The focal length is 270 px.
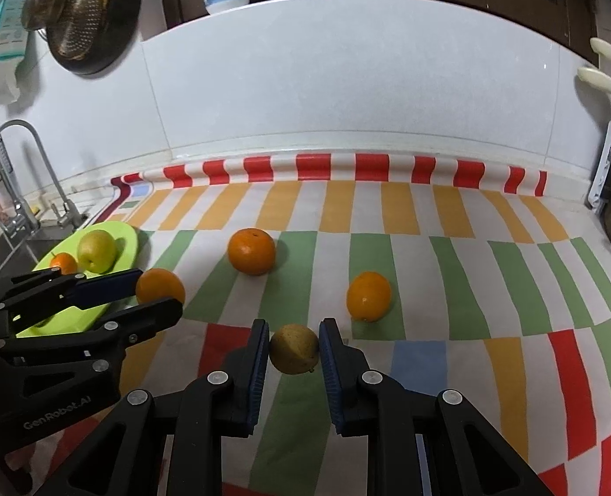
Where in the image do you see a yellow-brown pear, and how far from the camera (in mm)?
[294, 349], 108 mm

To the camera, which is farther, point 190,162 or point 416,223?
point 190,162

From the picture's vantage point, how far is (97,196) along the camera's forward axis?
1.407ft

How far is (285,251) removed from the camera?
0.250m

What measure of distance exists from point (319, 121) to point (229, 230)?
0.179m

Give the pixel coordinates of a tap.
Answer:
(22,198)

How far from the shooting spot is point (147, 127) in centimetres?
34.4

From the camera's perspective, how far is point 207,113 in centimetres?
32.6

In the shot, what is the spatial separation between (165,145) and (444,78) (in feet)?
1.341

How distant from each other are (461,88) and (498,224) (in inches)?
6.74

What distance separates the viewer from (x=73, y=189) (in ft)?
1.410

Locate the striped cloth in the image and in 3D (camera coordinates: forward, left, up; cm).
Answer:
[466, 267], at (21.3, -14.5, -1.7)

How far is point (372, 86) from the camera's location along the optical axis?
278 millimetres

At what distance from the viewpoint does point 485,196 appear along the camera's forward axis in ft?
0.972

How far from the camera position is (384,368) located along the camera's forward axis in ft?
0.513

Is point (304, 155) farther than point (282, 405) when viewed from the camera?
Yes

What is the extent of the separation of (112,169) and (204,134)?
0.223m

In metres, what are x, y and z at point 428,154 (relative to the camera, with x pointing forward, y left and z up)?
(0.303, -0.156, 0.118)

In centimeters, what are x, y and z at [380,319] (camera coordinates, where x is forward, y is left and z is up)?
(18.5, -5.4, -5.1)

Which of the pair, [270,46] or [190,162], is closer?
[270,46]
